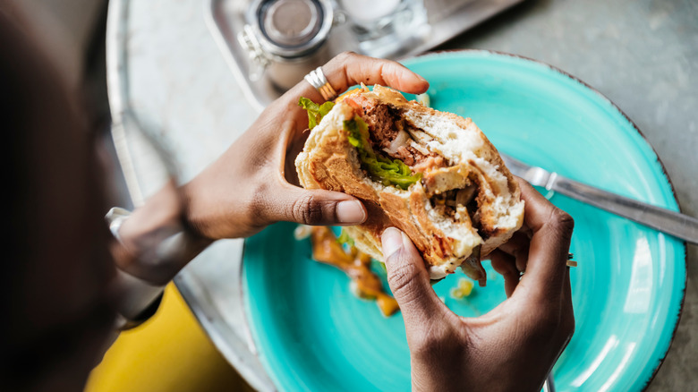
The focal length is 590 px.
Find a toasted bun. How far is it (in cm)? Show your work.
Pixel: (429, 193)
Opposite edges: (320, 122), (510, 234)
Apparent size = √((510 − 320)² + (234 − 122)²) = 221 px
Physical size ≈ 11.1 cm
Distance from the camera = focal length × physical size ÷ apparent size = 590 × 11.1 ÷ 221 = 29.6 cm
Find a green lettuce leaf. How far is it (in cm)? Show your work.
Pixel: (378, 160)
Opposite edges: (344, 121), (407, 187)
Apparent size = √((407 − 344)² + (187 − 121)²) = 91 px
Physical size ≈ 4.7 cm
Distance from the camera = focal length × physical size ÷ apparent size = 590 × 4.7 ÷ 91 = 30.5 cm
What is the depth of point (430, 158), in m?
0.299
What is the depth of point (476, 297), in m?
0.411
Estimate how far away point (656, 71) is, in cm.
45.2
